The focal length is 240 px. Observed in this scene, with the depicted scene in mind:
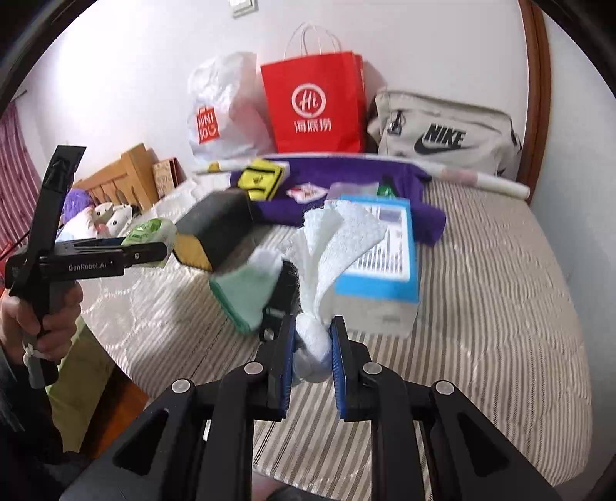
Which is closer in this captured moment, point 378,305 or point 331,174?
point 378,305

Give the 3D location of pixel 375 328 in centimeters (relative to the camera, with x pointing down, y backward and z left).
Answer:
(6.0, -20.2, -5.6)

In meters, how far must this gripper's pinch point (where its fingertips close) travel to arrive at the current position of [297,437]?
0.109

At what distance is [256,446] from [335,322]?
0.141m

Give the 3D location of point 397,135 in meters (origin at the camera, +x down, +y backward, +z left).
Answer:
(-0.273, -0.438, -0.183)

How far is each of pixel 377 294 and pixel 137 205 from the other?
1.358 metres

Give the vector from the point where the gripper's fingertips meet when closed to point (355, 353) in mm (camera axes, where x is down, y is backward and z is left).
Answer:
(0, 42, -16)

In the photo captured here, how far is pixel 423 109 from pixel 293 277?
0.451m

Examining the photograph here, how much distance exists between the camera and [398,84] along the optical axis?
456mm

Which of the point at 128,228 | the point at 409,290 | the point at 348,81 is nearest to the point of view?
the point at 409,290

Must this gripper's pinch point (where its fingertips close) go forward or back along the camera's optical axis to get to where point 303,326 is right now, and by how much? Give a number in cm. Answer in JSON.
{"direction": "back", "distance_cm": 2.1}

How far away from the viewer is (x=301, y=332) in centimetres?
10.7

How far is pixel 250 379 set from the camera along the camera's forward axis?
69 mm

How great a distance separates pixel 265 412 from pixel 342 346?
1.57 inches

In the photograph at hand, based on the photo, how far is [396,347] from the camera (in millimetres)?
199

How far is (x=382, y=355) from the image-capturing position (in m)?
0.195

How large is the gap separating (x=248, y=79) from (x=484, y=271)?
656 mm

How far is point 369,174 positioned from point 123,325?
0.506 m

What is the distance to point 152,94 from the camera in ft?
2.035

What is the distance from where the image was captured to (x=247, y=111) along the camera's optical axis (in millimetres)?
512

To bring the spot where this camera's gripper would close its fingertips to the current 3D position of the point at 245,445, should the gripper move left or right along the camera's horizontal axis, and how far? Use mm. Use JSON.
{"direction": "left", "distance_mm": 18}

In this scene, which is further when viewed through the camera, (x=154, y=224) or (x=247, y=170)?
(x=247, y=170)

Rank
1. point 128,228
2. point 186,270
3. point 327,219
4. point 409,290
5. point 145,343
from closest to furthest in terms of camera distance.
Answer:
point 327,219
point 409,290
point 145,343
point 186,270
point 128,228

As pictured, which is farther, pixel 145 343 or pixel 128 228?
pixel 128 228

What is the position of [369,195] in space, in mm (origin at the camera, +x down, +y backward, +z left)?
(-107, -367, -91)

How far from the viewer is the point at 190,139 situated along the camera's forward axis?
1.876 ft

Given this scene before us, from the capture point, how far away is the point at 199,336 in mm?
230
